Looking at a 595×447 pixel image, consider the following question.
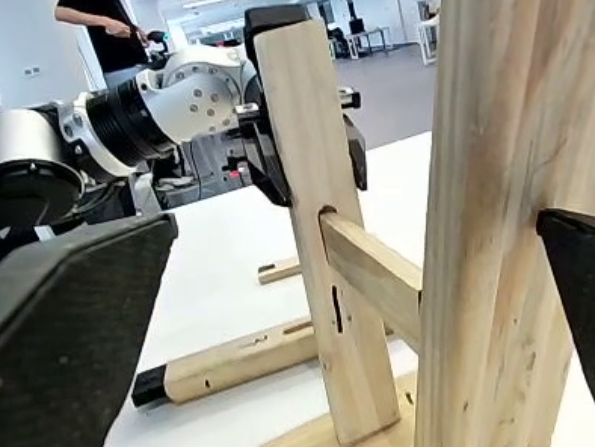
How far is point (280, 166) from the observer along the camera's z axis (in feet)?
0.817

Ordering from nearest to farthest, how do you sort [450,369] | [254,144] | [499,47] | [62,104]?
[499,47] → [450,369] → [254,144] → [62,104]

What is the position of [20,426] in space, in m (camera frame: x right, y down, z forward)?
(-0.038, 0.028, 0.069)

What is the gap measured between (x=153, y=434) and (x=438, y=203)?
33.2 cm

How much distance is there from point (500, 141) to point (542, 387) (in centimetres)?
8.3

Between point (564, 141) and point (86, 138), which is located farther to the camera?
point (86, 138)

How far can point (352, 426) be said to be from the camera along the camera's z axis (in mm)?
285

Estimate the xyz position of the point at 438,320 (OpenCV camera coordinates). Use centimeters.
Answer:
(3.6, 2.5, 11.5)

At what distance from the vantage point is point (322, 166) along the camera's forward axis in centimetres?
24.1

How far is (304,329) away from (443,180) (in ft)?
0.966

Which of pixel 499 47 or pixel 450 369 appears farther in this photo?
pixel 450 369

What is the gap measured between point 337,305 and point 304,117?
0.347 ft

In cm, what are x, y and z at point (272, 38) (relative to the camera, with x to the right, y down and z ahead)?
(-1.1, -8.5, 20.9)

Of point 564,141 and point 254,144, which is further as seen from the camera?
point 254,144

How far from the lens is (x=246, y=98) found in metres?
0.330

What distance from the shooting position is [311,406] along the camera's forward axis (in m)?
0.336

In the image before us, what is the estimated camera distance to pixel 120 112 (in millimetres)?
363

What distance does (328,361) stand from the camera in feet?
0.876

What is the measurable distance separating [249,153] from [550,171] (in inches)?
8.45

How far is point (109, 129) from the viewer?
0.367 meters

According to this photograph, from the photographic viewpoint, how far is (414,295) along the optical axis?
0.513 feet

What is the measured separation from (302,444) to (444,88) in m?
0.270

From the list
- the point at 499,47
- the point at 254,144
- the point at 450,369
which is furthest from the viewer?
the point at 254,144
